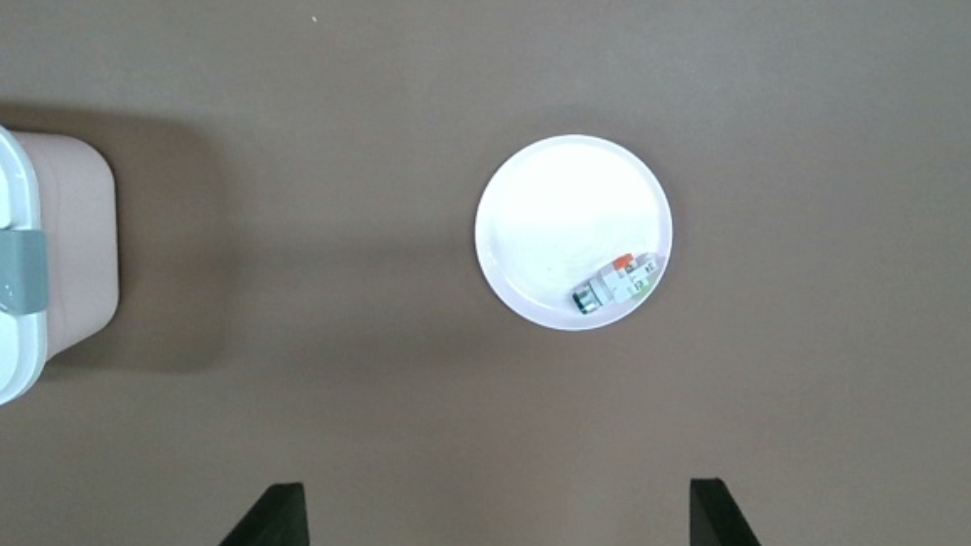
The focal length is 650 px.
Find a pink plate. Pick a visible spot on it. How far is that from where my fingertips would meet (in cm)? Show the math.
Where the fingertips would meet: pixel (498, 492), depth ≈ 16.4 cm
Pink plate: pixel (538, 229), depth ≈ 62.2 cm
Forward = object depth − fingertip depth = 62.2 − 16.4 = 45.8 cm
Right of the fingertips ≈ 0.8 cm
Down from the fingertips ≈ -8.5 cm
Straight-line distance = √(forward² + right² + down²) = √(45.8² + 0.8² + (-8.5)²) = 46.6 cm
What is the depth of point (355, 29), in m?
0.60
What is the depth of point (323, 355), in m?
0.66
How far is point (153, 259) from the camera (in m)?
0.64
